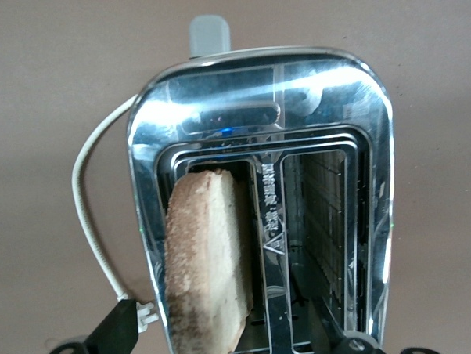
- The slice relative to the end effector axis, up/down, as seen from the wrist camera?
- Up 34 millimeters
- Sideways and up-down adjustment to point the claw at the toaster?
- Right 38 millimeters, up 100 millimeters
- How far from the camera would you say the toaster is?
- 158 millimeters
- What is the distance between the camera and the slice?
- 139 millimeters
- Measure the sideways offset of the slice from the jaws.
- Left 6 millimeters
